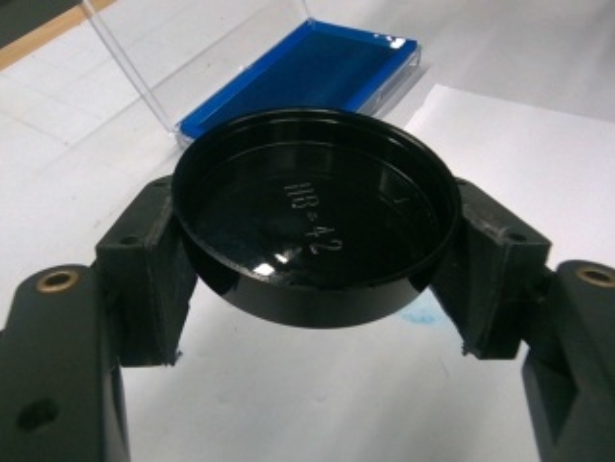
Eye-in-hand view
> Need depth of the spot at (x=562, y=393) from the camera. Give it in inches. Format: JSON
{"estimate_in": 2.7}
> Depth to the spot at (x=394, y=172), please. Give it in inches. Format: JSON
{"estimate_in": 4.6}
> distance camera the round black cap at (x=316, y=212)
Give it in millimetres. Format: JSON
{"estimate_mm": 108}
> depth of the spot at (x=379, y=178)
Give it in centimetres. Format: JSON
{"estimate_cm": 11.9}
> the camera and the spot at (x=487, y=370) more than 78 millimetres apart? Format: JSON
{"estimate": true}
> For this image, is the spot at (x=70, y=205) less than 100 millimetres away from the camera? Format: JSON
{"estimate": false}
